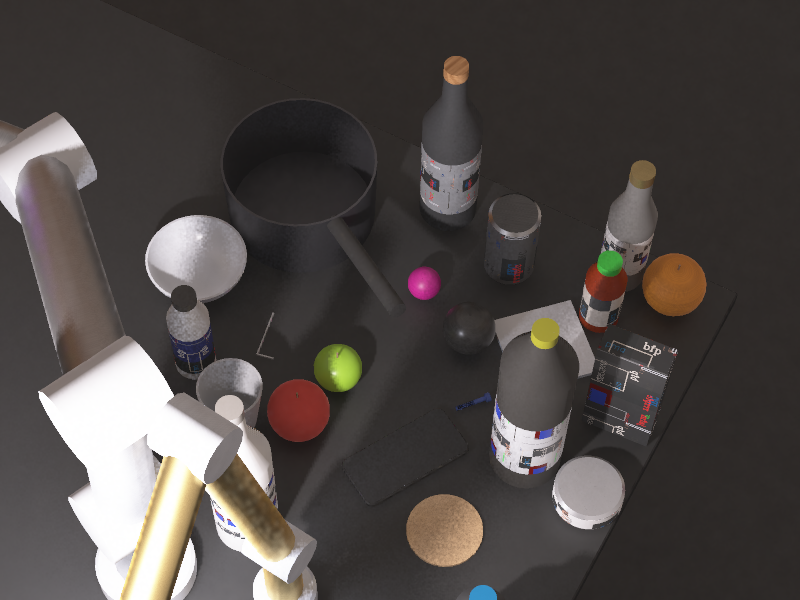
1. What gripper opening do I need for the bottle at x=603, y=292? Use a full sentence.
A grasp on the bottle at x=603, y=292 requires a jaw opening of about 0.05 metres.
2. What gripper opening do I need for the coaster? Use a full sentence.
A grasp on the coaster requires a jaw opening of about 0.09 metres.
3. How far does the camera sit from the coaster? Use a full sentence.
Along the camera's viewing axis, the coaster is 2.07 metres out.
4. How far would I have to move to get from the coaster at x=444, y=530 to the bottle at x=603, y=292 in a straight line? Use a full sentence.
Going straight from the coaster at x=444, y=530 to the bottle at x=603, y=292 covers 0.35 metres.
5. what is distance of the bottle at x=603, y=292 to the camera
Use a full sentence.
The z-distance from the camera to the bottle at x=603, y=292 is 2.13 metres.
